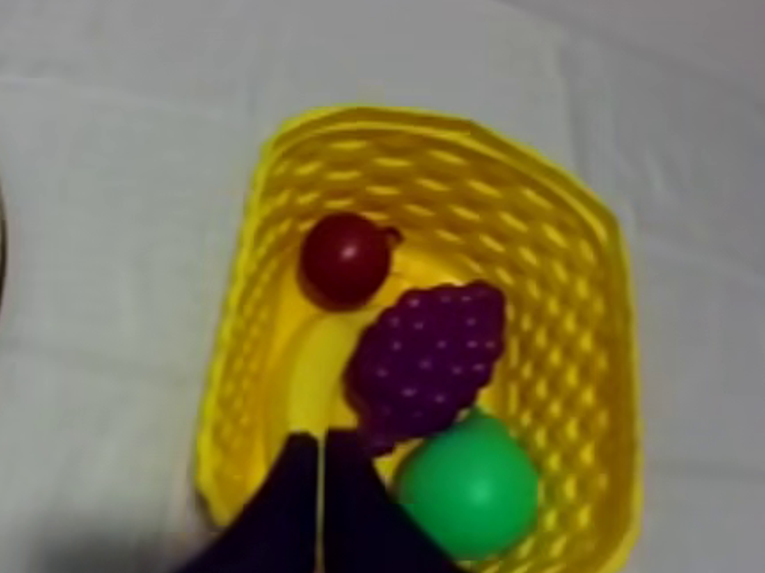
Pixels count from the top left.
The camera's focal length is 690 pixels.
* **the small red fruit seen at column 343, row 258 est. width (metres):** 0.044
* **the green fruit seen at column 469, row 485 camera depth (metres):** 0.284
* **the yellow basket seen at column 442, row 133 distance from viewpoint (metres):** 0.315
